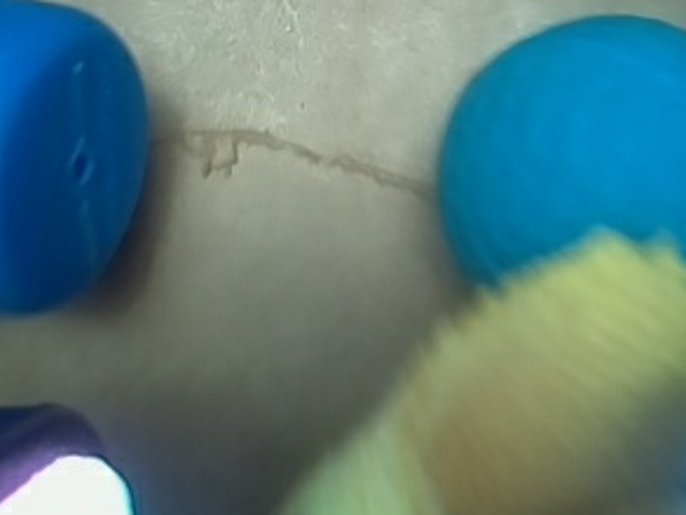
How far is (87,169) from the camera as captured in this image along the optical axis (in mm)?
82

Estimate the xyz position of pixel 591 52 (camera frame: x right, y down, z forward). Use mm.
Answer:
(28, -23, 83)

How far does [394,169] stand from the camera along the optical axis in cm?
11.2

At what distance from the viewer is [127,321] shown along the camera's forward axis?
0.373ft

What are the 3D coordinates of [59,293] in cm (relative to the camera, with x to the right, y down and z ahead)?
(-3.0, 0.4, 8.2)

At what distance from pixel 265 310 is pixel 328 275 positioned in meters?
0.010

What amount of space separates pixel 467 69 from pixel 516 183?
3.2cm

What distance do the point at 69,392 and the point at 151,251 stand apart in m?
0.023

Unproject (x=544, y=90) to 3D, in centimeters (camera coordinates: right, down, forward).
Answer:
(2.2, -1.9, 8.4)

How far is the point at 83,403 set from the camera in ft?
0.375

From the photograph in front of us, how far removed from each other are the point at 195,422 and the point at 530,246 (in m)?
0.057

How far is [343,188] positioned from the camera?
112 millimetres

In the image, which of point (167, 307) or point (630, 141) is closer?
point (630, 141)

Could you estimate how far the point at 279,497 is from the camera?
0.115 metres

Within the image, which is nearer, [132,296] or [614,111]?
[614,111]

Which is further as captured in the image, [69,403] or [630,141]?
[69,403]

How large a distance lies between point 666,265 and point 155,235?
70mm

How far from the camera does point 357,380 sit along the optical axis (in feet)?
0.374

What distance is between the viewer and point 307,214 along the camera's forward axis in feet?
0.370

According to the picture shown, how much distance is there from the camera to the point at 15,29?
0.242 ft
